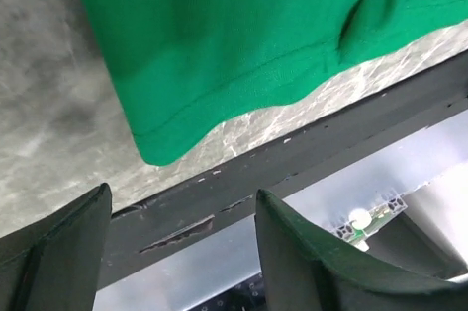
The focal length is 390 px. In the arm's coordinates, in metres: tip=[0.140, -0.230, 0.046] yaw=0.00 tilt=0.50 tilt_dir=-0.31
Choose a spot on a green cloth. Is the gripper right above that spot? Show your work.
Green cloth: at (224, 13)
Going straight down, the gripper lands at: (154, 143)
Offset right in the picture ≈ 0.029 m
Offset up in the picture ≈ 0.055 m
Picture right, in the arm's axes = (cos(yaw), sin(yaw)) = (cos(0.00), sin(0.00)) = (1.000, 0.000)
Picture up, in the arm's axes = (-sin(yaw), cos(yaw)) = (0.000, 1.000)
Move = offset right × picture right + offset up × picture up = 0.029 × (1.000, 0.000) + 0.055 × (0.000, 1.000) = (0.029, 0.055) m
Goal = tip + move = (0.140, -0.230) + (0.029, 0.055) = (0.169, -0.175) m
Length of the move = √(0.029² + 0.055²) = 0.062 m
Lined up (within 0.02 m)? 0.062 ≥ 0.02, so no
